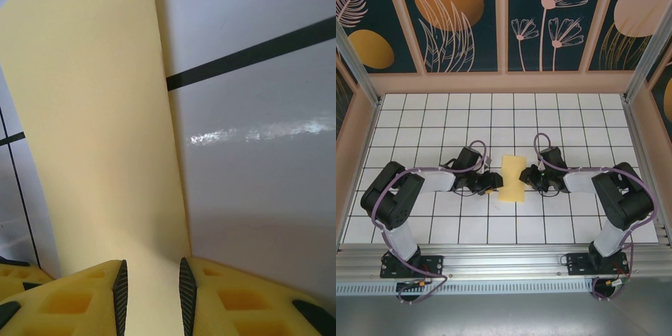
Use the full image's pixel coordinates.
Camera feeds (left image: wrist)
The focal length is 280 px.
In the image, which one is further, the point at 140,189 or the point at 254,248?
the point at 140,189

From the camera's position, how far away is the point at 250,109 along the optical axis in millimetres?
69

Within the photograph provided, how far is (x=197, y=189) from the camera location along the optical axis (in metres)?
0.084

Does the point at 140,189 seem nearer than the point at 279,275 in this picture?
No

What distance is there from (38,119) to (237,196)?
112mm

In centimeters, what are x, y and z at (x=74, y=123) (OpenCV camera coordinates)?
(-4.1, -1.9, 11.9)

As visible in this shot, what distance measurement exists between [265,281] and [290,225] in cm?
1.7

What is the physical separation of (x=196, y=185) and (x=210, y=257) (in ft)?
0.076

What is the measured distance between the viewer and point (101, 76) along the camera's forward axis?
0.330 feet

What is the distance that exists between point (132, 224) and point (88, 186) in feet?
0.097

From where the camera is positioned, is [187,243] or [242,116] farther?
[187,243]

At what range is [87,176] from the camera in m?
0.121

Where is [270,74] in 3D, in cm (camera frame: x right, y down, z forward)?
(2.3, -2.1, 6.4)

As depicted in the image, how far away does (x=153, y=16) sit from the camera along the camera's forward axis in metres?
0.081

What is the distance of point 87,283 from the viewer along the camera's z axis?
71 millimetres

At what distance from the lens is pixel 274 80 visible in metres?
0.064

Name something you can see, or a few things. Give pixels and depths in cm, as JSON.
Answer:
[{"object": "paper", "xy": [93, 126], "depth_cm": 11.0}]

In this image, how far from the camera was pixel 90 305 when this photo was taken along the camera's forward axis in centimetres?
6.1
